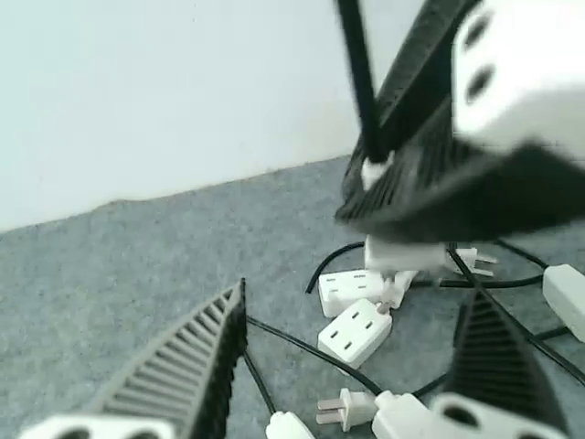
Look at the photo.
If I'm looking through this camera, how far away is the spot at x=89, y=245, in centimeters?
43.1 cm or so.
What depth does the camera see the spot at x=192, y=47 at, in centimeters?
I'd estimate 41.3 cm.
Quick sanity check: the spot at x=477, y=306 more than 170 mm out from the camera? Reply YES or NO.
NO
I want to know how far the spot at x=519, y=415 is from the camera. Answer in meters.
Somewhere near 0.074 m.
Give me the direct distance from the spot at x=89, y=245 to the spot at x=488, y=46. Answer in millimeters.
Close to 439 mm.
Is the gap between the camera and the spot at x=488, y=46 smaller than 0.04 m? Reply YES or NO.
NO
